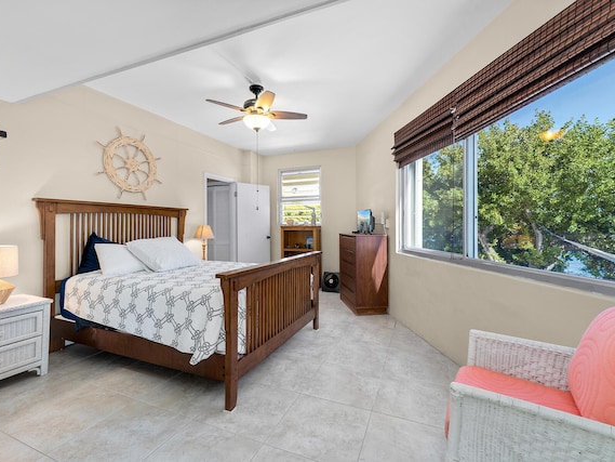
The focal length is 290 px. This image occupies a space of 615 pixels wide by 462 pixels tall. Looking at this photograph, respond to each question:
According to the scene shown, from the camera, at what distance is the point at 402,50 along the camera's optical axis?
2298mm

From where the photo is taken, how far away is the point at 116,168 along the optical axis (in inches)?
124

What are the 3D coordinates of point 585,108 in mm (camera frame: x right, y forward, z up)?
(1456, 1524, 641)

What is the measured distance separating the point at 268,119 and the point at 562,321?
2.58 m

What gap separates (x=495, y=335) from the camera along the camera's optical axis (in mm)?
1390

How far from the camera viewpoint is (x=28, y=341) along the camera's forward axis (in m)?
2.07

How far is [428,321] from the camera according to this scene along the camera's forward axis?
110 inches

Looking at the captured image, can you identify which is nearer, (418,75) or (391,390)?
(391,390)

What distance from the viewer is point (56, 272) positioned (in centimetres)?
263

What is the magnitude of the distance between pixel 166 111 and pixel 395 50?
2727mm

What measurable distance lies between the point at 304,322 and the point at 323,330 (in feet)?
1.28

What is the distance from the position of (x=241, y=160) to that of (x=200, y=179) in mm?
1184

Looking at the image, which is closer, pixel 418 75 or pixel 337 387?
pixel 337 387

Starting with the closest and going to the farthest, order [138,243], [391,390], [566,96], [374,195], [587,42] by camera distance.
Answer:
[587,42] < [566,96] < [391,390] < [138,243] < [374,195]

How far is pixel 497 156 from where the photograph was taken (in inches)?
82.8

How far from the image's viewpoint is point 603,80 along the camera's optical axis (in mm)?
1434

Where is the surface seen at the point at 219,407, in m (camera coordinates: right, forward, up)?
(-0.56, 1.82, -1.12)

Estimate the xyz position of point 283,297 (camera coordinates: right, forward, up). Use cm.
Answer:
(-21, 251, -58)

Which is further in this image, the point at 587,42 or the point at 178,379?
the point at 178,379

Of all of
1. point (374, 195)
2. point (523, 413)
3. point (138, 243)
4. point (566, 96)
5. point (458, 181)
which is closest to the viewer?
point (523, 413)

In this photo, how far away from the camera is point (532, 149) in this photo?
1.84 metres

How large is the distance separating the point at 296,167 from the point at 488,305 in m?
4.09

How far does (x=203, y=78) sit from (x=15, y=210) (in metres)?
1.96
